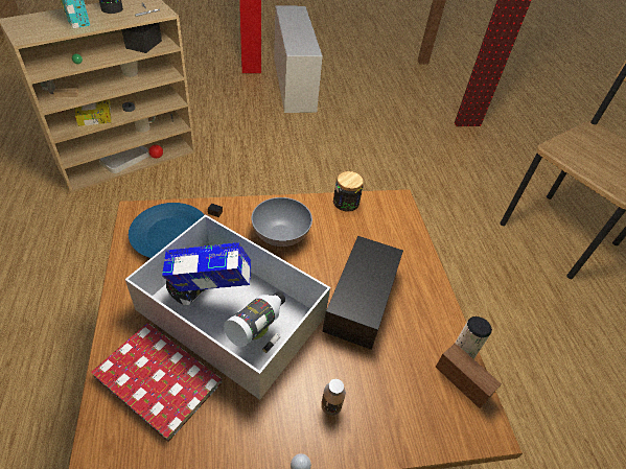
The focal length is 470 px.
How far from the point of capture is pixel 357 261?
1.18 m

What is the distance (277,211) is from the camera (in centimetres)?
136.2

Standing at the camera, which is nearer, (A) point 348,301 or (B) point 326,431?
(B) point 326,431

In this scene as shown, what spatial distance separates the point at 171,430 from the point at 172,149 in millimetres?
1834

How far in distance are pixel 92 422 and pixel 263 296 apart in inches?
16.70

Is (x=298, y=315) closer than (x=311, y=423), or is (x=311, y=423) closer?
(x=311, y=423)

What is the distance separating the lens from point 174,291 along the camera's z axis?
112.3 cm

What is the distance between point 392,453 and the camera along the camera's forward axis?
0.96 m

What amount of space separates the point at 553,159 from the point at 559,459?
1.13 metres

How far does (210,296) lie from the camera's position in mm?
1174

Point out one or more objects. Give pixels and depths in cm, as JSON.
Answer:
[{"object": "ball", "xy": [300, 465], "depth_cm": 89.0}, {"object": "bottle", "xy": [333, 397], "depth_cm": 94.8}, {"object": "box", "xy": [207, 267], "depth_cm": 100.0}, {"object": "bowl", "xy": [281, 221], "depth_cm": 136.3}]

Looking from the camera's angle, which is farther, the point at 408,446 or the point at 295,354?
the point at 295,354

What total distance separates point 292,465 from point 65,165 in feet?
5.93

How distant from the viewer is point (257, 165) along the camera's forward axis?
8.131ft

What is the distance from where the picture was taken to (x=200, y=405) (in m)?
0.99

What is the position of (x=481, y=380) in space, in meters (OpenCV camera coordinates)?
(0.359, 0.312, 1.013)

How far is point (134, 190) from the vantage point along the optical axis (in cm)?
227.5

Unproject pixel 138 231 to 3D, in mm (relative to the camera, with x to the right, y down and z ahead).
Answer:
(-479, -9, 1287)
